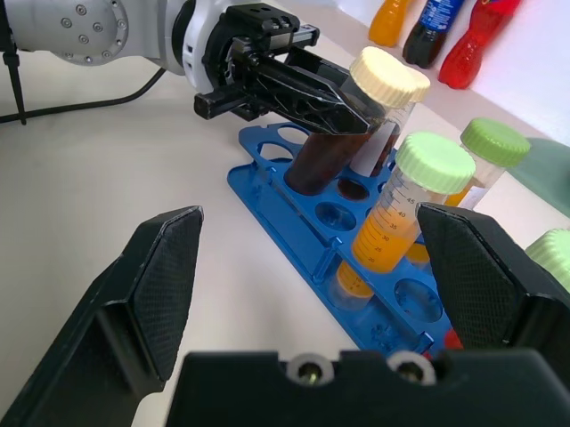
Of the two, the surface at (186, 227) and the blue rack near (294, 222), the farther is the blue rack near (294, 222).
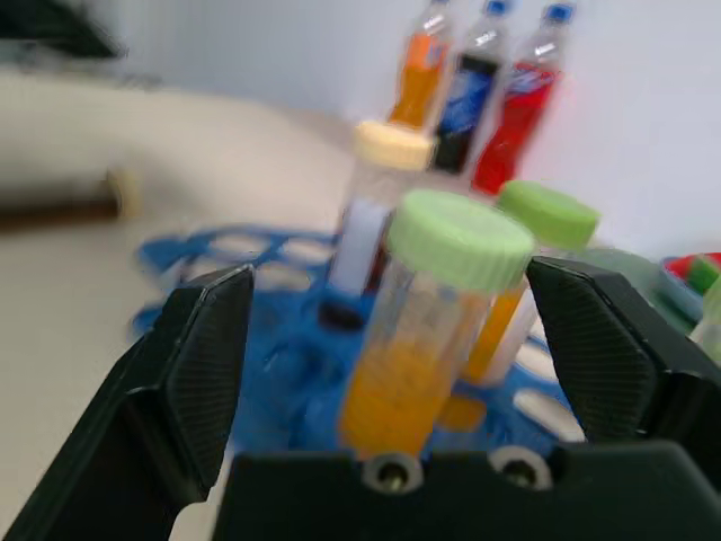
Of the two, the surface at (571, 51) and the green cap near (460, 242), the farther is the surface at (571, 51).
